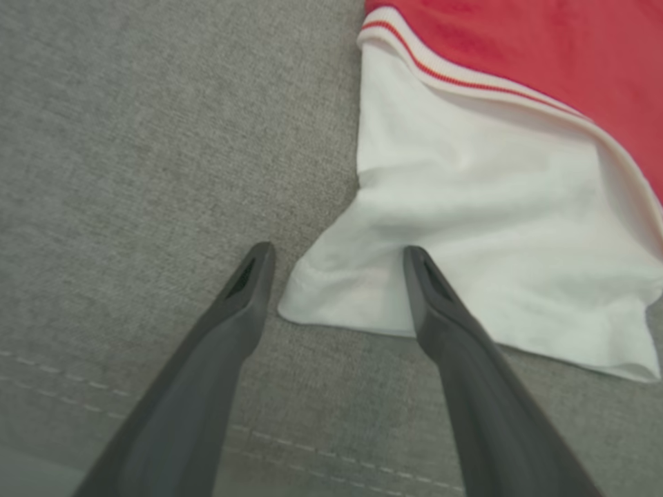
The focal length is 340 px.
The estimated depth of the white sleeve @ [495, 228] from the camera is 10.5 centimeters.
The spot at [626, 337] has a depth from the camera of 11.0 centimeters.
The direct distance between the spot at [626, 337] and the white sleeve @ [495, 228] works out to 5.9 centimeters.
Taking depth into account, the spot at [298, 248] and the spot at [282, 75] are 5.6 centimeters apart.
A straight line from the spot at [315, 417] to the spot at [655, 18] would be 30.3 centimeters long.
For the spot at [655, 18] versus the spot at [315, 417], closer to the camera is the spot at [315, 417].
